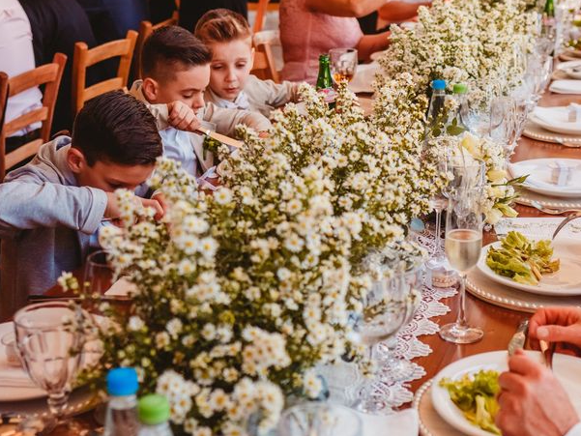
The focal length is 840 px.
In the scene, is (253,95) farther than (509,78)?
Yes

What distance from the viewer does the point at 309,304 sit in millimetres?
1026

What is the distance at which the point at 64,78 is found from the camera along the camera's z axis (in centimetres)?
389

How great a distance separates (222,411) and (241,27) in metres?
2.39

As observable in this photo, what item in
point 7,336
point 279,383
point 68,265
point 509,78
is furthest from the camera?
point 509,78

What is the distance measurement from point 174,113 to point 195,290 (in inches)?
60.2

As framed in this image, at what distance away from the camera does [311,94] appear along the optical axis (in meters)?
1.74

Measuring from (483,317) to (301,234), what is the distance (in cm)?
65

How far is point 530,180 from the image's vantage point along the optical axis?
2.25 meters

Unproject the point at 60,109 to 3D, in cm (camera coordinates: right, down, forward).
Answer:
(-107, -50, 390)

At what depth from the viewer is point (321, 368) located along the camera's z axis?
4.03ft

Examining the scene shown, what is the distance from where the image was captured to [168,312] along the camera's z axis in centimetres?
104

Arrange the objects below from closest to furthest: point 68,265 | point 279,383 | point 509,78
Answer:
1. point 279,383
2. point 68,265
3. point 509,78

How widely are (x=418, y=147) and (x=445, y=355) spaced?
449 mm

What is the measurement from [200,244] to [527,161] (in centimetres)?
164

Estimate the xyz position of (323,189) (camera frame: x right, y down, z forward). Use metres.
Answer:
(0.05, -0.04, 1.22)

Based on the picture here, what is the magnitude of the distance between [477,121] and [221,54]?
1.14m

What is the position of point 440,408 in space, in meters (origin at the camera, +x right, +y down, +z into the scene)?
(0.22, 0.28, 1.22)

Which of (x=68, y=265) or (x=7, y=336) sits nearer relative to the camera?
(x=7, y=336)

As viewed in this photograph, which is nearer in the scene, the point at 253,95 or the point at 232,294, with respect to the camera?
the point at 232,294

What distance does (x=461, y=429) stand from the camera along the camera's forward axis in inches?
46.1

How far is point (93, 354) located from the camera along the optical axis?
1156mm

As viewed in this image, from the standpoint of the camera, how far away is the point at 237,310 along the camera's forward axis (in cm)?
103
